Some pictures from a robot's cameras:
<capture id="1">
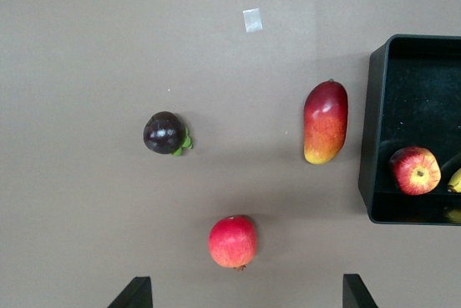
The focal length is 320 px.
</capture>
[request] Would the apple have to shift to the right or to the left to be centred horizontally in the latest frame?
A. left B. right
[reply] A
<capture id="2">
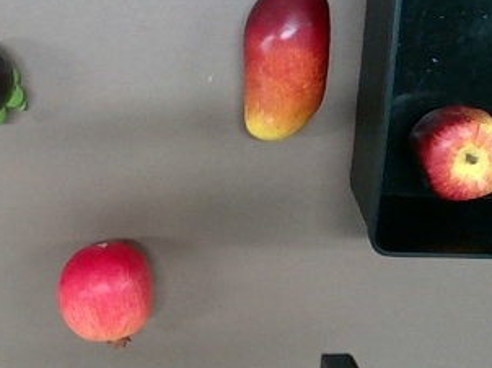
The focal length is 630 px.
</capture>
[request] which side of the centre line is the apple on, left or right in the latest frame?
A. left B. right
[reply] B
